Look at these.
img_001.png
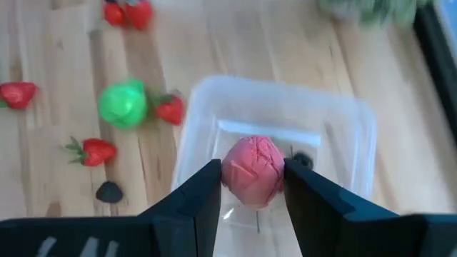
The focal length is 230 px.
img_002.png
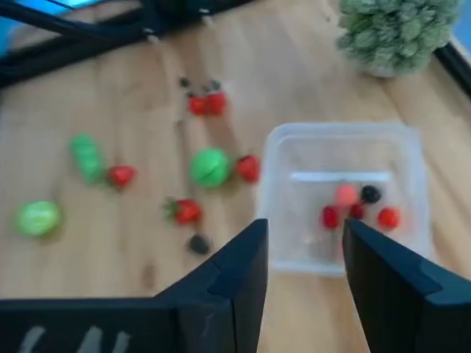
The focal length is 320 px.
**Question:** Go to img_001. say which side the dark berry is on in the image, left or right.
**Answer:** left

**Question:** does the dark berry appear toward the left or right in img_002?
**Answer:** right

